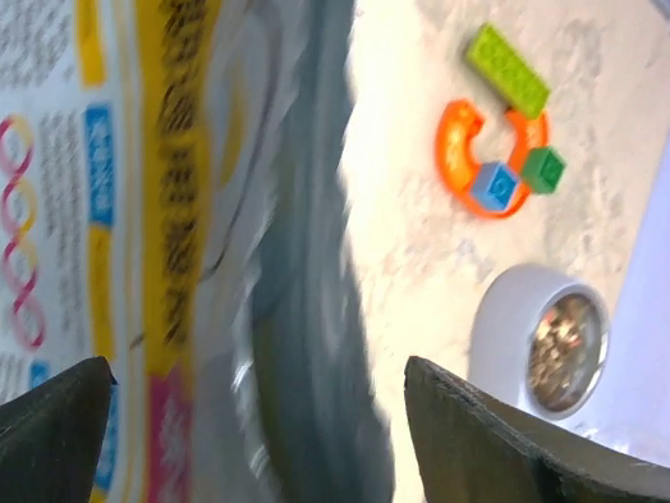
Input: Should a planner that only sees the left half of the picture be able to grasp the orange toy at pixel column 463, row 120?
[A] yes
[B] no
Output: [B] no
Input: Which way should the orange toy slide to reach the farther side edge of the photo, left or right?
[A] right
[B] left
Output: [B] left
